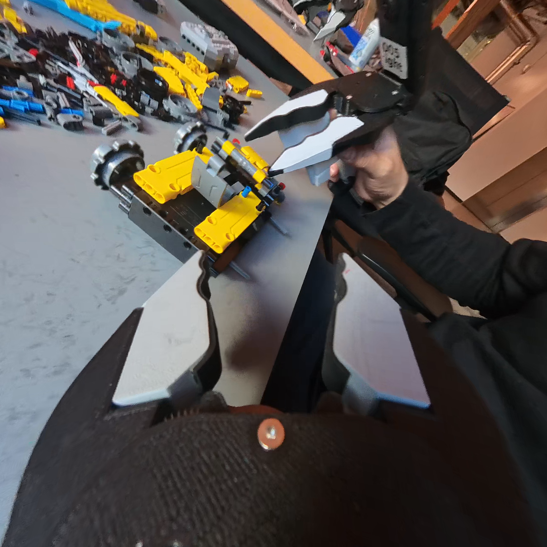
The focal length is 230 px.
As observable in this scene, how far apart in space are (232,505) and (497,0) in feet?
13.84

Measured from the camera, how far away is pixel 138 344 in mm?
74

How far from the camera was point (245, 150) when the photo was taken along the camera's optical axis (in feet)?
0.68

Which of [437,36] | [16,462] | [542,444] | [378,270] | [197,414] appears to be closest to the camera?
[197,414]

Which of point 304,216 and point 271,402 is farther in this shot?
point 304,216

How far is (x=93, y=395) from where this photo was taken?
2.37 inches

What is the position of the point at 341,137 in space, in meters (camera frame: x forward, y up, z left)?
(0.219, 0.130, -0.065)

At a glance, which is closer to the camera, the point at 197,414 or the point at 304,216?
the point at 197,414

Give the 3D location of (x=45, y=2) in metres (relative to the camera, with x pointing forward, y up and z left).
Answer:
(0.239, 0.282, 0.237)

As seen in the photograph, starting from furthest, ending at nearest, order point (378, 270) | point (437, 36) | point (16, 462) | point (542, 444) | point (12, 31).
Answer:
1. point (437, 36)
2. point (378, 270)
3. point (12, 31)
4. point (542, 444)
5. point (16, 462)

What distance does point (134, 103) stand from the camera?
0.743ft

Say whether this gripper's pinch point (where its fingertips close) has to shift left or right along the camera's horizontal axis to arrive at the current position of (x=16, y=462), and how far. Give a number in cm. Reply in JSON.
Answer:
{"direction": "left", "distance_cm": 9.8}

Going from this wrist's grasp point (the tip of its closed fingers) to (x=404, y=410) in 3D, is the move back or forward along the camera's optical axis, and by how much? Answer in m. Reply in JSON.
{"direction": "back", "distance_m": 0.094}

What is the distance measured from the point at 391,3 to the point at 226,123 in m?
0.20

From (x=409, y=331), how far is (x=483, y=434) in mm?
31

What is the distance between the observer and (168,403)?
61 mm

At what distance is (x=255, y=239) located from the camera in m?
0.22

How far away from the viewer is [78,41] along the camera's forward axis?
0.23 m

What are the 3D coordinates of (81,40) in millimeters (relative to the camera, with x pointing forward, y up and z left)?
(232, 236, 195)

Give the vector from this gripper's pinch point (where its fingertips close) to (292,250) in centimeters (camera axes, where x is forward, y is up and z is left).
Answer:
(8.9, 0.9, -2.0)

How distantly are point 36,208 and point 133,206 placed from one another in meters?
0.05

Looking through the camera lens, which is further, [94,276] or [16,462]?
[94,276]

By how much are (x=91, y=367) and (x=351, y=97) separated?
30.1cm

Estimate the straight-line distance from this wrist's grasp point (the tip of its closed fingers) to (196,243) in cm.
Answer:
5.2

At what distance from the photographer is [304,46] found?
491mm

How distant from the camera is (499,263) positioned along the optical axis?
36.1 cm

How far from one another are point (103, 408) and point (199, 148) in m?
0.18
